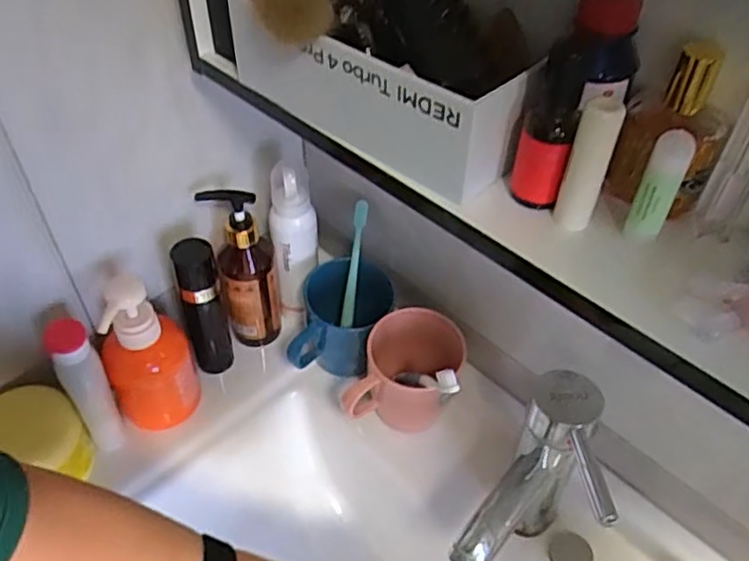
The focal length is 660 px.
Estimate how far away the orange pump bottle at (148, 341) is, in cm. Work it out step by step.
Edges: (117, 272), (172, 427)
Actual size ~ 14.3 cm
Size in the image = sqrt((172 - 117)**2 + (427 - 272)**2) = 164 px
Depth = focal length * actual size / size in the image = 660 * 14.3 / 164 = 57.5 cm
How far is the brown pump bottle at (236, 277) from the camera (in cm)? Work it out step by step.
Edges: (223, 189), (268, 344)
Actual size ~ 15.3 cm
Size in the image = sqrt((268 - 223)**2 + (344 - 189)**2) = 161 px
Depth = focal length * actual size / size in the image = 660 * 15.3 / 161 = 62.7 cm
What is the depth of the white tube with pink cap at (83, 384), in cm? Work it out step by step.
Edges: (57, 317), (111, 452)
Actual size ~ 12.0 cm
Size in the image = sqrt((111 - 57)**2 + (452 - 317)**2) = 145 px
Depth = focal length * actual size / size in the image = 660 * 12.0 / 145 = 54.6 cm
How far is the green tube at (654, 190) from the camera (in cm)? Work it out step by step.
Edges: (683, 129), (638, 238)
Actual size ~ 5.6 cm
Size in the image = sqrt((683 - 638)**2 + (238 - 129)**2) = 118 px
Depth = focal length * actual size / size in the image = 660 * 5.6 / 118 = 31.3 cm
